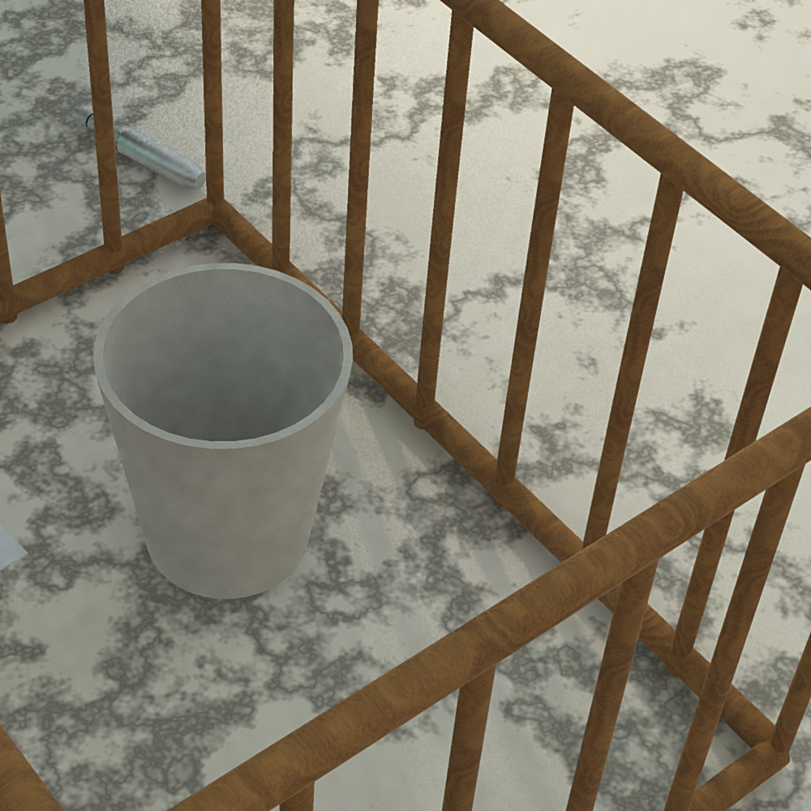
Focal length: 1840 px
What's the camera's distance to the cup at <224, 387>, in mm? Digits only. 647
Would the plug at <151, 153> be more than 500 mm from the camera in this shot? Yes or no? yes
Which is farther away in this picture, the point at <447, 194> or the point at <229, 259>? point at <229, 259>
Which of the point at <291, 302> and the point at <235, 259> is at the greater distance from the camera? point at <235, 259>
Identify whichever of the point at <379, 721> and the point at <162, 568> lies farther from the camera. point at <162, 568>
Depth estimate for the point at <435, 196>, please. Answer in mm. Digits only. 614
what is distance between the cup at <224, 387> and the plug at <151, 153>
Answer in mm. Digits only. 173
